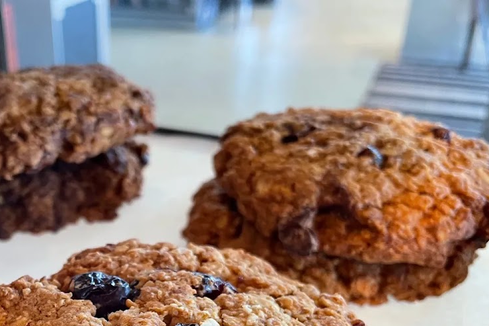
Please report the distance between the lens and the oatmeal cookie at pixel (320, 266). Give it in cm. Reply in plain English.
Depth: 33.1 cm.

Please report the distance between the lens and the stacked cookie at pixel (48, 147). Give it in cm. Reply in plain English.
Depth: 35.3 cm.

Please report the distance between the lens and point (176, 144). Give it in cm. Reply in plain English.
Depth: 45.2 cm.

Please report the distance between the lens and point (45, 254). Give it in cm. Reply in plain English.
Depth: 36.8 cm.

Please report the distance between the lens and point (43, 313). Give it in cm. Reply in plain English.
Depth: 27.0 cm.

